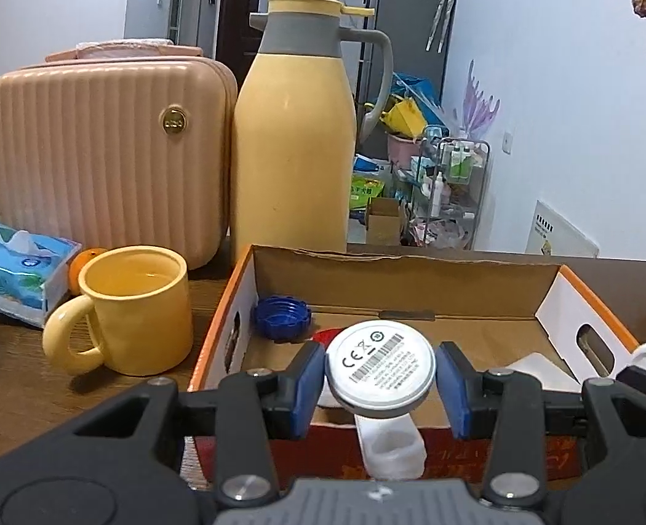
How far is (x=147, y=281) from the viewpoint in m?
0.41

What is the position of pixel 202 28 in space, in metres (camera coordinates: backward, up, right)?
(-3.805, 2.152, -1.183)

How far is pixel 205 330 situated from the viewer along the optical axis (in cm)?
42.8

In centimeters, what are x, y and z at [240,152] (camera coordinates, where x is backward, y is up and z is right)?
(-46.9, 11.3, -8.8)

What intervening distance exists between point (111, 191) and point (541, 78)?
1.58 m

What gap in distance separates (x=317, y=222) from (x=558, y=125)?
1259mm

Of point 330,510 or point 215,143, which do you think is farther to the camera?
point 215,143

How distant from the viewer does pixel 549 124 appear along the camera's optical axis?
1444 millimetres

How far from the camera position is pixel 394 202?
2394mm

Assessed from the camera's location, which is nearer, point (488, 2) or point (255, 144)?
point (255, 144)

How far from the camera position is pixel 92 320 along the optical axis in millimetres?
340

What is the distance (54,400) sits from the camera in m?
0.32

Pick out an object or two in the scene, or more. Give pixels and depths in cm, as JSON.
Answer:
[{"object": "yellow jug", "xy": [291, 150], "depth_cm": 45.7}, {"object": "open cardboard box", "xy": [402, 273], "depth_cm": 45.1}, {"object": "yellow mug", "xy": [131, 310], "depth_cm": 33.1}, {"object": "peach case", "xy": [107, 150], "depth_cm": 44.0}, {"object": "tissue pack", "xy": [8, 261], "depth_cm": 37.6}]

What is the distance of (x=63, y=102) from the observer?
41.3 centimetres

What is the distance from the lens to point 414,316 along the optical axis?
0.47 meters

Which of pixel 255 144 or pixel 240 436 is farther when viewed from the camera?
pixel 255 144

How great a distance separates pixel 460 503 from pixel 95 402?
1.131 ft

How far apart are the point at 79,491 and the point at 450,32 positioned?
3154mm
